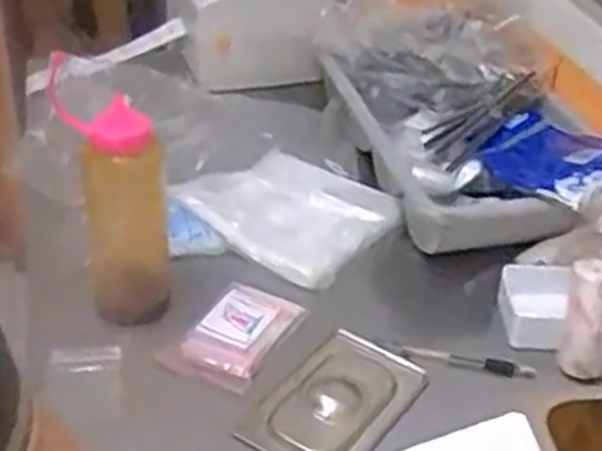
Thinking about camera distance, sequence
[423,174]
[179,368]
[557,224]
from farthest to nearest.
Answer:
[423,174] > [557,224] > [179,368]

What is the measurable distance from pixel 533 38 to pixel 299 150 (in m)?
0.369

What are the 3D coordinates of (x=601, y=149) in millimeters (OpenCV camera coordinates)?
(349, -88, 1059)

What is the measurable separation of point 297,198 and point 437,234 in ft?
0.628

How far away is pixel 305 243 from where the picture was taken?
1.045 m

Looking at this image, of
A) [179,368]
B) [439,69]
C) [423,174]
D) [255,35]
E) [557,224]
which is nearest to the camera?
[179,368]

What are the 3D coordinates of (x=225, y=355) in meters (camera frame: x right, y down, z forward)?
(-0.075, 0.128, 0.895)

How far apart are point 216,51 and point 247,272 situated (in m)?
0.510

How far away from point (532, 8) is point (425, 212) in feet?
1.292

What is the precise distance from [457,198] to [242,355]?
0.349 m

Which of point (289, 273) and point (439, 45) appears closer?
point (289, 273)

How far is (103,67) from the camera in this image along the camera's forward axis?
1340 mm

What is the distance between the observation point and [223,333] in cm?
92.3

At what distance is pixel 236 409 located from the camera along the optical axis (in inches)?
33.30

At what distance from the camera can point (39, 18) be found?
7.442ft

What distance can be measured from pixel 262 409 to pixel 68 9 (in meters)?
1.688

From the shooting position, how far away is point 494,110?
3.845 ft

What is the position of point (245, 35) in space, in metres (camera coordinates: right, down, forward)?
(-0.087, -0.295, 1.398)

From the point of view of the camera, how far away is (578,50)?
1186 millimetres

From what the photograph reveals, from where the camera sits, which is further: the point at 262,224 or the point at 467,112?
the point at 467,112

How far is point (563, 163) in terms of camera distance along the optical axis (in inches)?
41.52

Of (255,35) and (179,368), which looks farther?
(255,35)

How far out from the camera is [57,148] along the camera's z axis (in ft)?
3.715
